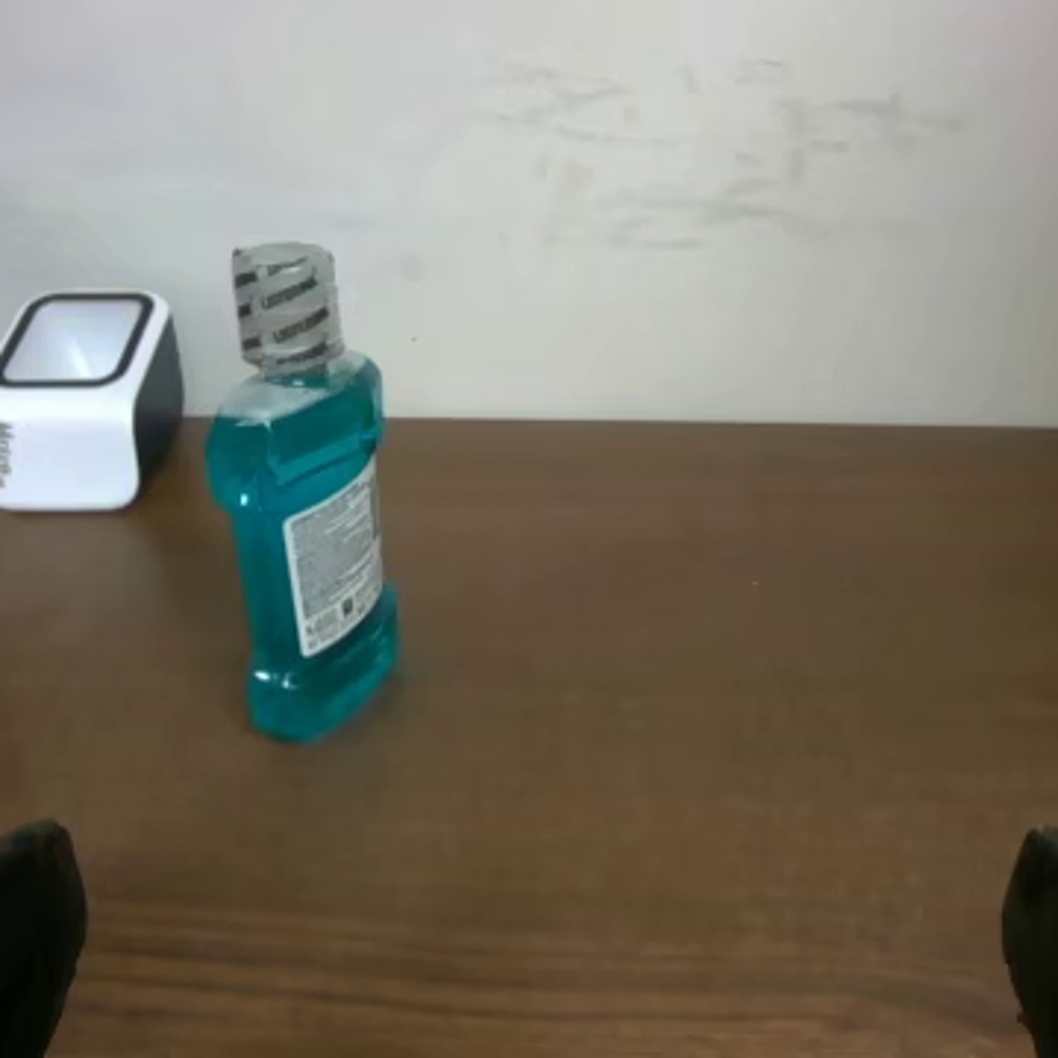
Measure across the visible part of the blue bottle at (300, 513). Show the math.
Physical size: about 17.7 cm
Endpoints: (282, 244), (316, 736)
Apparent size = sqrt((316 - 282)^2 + (736 - 244)^2) = 493 px
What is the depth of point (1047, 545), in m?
0.492
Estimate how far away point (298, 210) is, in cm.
57.3
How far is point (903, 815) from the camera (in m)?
0.328
